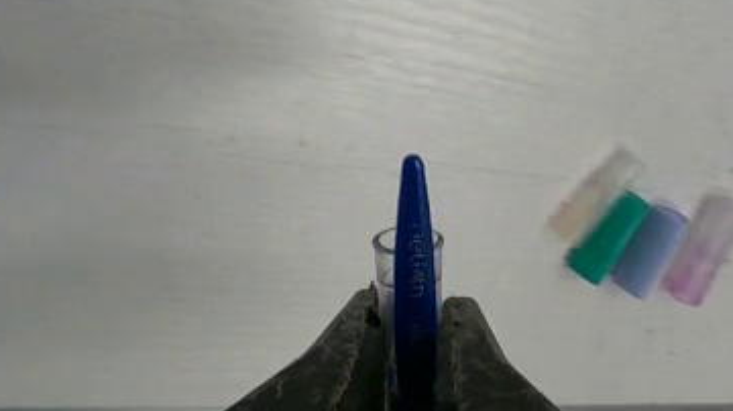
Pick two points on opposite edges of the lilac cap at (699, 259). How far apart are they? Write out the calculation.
Physical span ≈ 3.9 cm
Endpoints: (680, 299), (731, 197)
Span in pixels = √((731 − 680)² + (299 − 197)²) = 114 px
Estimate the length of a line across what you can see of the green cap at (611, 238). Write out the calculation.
Physical span ≈ 3.0 cm
Endpoints: (580, 273), (644, 202)
Span in pixels = √((644 − 580)² + (273 − 202)²) = 96 px
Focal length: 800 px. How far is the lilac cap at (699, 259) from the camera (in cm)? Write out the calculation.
Depth = focal length × physical span / span in pixels = 800 × 3.9 / 114 = 27.4 cm
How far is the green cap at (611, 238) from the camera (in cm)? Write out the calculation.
Depth = focal length × physical span / span in pixels = 800 × 3.0 / 96 = 25.0 cm
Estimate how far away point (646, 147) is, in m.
0.249
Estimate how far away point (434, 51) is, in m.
0.211
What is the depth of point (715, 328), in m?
0.306
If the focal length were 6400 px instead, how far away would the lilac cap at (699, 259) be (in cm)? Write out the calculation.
Depth = focal length × physical span / span in pixels = 6400 × 3.9 / 114 = 218.9 cm
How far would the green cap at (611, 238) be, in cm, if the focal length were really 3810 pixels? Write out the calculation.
Depth = focal length × physical span / span in pixels = 3810 × 3.0 / 96 = 119.1 cm
